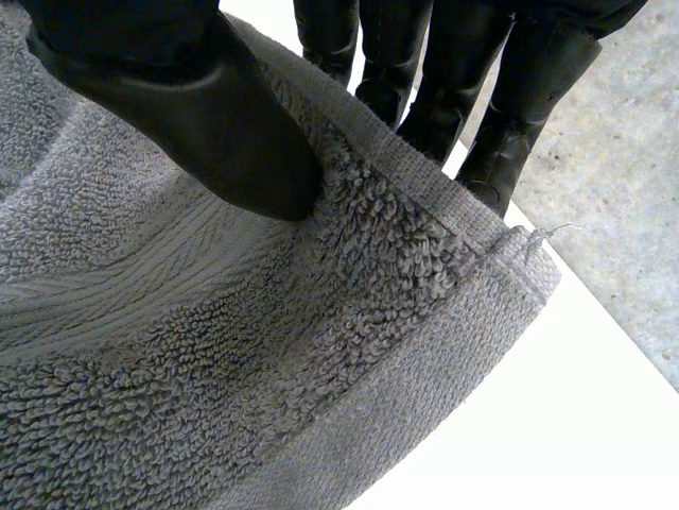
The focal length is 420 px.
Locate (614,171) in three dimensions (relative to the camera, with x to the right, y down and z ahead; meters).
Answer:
(0.341, -0.098, 0.507)

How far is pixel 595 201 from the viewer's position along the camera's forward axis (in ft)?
1.728

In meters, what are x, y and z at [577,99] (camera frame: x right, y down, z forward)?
(0.298, -0.187, 0.510)

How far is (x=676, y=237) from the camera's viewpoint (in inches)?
19.33

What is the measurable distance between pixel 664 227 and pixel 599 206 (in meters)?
0.072

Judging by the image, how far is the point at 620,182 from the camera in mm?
506

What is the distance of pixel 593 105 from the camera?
0.503 meters

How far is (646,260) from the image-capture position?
514mm

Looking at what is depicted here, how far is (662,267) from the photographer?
0.506 meters

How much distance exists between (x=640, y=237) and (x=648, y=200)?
1.83 inches

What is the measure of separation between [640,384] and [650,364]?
0.209 ft

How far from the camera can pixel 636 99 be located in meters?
0.478

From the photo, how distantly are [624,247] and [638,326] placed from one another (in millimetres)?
108

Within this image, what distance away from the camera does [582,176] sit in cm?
52.7

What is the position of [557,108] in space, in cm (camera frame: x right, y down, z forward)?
(28.1, -18.1, 52.5)

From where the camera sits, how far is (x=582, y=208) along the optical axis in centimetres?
53.6

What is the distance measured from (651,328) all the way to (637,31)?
35.8 centimetres

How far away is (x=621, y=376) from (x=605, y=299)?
0.381 feet
